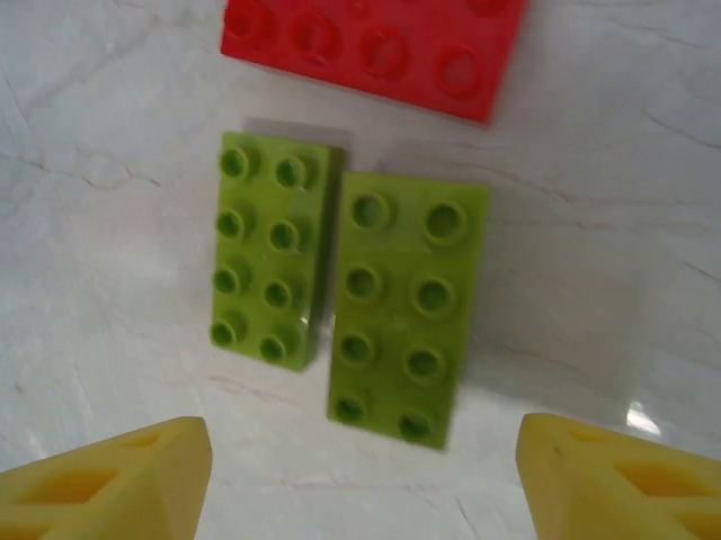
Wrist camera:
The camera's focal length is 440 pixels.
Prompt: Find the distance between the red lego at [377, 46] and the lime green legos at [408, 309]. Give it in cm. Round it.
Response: ~6 cm

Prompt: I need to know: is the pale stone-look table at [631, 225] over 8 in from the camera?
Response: no

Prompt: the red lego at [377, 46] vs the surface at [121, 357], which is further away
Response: My answer is the surface at [121, 357].

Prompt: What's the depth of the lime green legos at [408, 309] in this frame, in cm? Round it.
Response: I'd say 10 cm.

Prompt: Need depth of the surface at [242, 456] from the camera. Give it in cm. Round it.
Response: Looks like 15 cm.

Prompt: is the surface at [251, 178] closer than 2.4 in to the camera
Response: no

